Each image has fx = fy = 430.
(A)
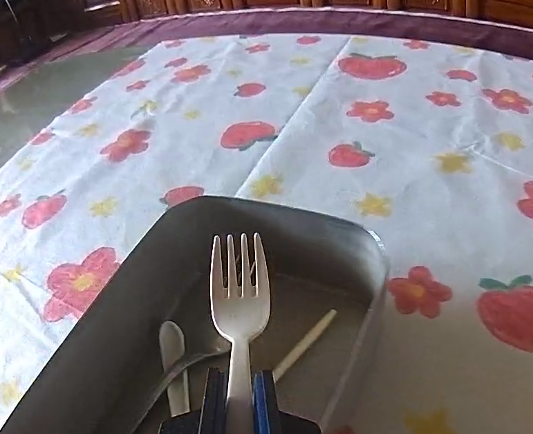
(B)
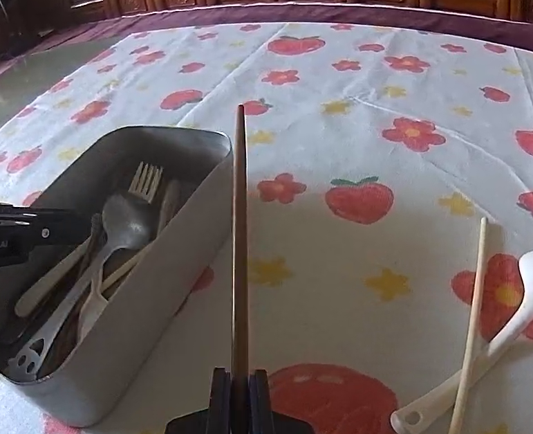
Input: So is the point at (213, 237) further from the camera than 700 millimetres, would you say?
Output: No.
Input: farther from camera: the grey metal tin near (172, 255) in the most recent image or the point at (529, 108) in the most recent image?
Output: The point at (529, 108) in the most recent image is the farther one.
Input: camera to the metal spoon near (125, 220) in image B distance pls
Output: Depth: 306 millimetres.
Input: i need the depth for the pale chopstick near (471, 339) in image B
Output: Roughly 207 millimetres from the viewpoint.
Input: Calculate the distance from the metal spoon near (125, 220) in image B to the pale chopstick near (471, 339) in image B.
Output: roughly 247 millimetres
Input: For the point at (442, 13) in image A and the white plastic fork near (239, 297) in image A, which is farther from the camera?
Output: The point at (442, 13) in image A is more distant.
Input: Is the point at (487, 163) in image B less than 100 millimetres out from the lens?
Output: No.
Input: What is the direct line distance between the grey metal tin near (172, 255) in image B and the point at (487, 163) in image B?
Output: The distance is about 264 millimetres.
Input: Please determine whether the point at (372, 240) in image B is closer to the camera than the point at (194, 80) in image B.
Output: Yes.
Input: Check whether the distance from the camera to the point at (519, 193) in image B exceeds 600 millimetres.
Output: No.
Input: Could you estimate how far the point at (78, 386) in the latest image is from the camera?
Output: I'd estimate 177 millimetres.
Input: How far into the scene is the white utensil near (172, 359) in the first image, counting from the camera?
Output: 216 millimetres from the camera.
